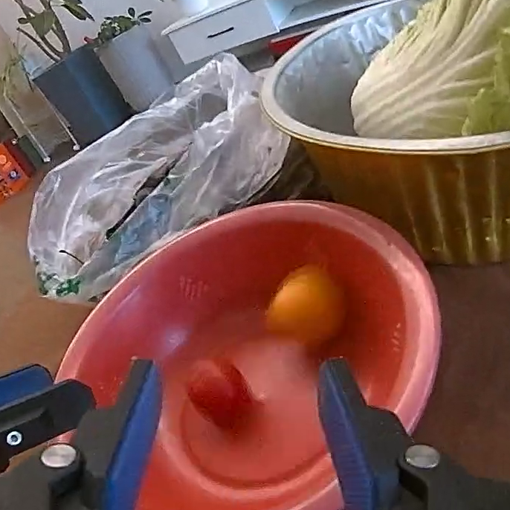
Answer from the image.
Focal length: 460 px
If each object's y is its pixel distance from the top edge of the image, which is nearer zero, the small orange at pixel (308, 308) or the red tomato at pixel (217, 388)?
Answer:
the small orange
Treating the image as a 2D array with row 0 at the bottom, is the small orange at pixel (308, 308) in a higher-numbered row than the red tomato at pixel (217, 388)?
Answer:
yes
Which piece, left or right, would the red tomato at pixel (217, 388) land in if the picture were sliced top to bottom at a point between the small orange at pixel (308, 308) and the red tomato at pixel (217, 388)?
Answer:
left
